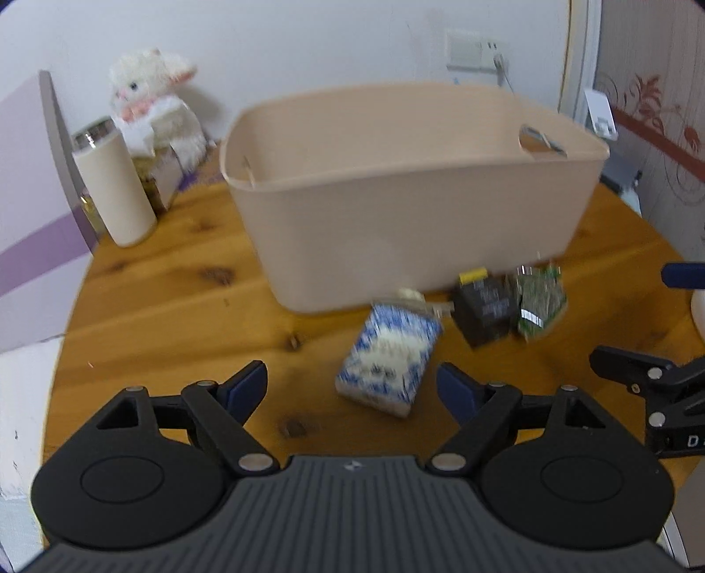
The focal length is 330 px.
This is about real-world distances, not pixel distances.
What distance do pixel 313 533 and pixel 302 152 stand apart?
0.349 metres

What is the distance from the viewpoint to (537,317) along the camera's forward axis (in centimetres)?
20.6

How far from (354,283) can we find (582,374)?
184 millimetres

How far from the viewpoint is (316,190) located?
0.159 metres

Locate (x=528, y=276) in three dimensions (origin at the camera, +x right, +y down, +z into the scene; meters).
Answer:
(0.133, -0.009, 0.227)

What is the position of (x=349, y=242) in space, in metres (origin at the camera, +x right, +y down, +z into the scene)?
(-0.003, -0.027, 0.191)

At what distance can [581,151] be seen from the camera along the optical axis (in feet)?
0.747

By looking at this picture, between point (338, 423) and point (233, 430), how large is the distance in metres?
0.131

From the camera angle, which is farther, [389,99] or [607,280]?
[389,99]

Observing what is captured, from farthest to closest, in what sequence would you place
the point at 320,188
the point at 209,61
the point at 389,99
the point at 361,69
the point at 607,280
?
the point at 361,69 → the point at 209,61 → the point at 389,99 → the point at 607,280 → the point at 320,188

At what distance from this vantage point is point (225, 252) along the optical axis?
313 millimetres

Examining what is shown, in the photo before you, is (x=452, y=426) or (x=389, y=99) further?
(x=389, y=99)

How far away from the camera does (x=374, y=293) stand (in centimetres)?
23.6

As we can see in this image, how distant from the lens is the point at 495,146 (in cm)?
35.2

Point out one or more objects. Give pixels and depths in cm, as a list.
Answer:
- cream flask (113,183): 28.1 cm
- green packet (541,300): 21.1 cm
- wooden table (168,309): 26.5 cm
- white plush toy (154,99): 37.4 cm
- beige tub (410,194): 17.1 cm
- blue-and-white packet (388,364): 19.4 cm

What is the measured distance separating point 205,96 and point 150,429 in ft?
2.022

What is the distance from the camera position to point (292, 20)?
434 mm

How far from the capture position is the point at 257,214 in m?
0.170
